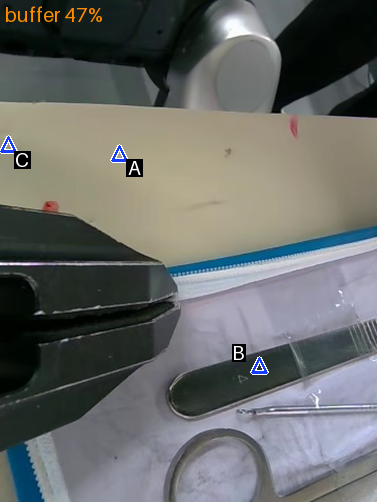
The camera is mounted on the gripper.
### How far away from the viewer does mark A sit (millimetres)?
The camera sees mark A at a depth of 118 mm.

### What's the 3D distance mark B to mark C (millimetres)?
The straight-line distance between mark B and mark C is 87 mm.

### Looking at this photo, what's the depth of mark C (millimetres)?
The camera's distance to mark C comes out to 103 mm.

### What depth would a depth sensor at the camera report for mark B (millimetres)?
Mark B sits 111 mm from the camera.

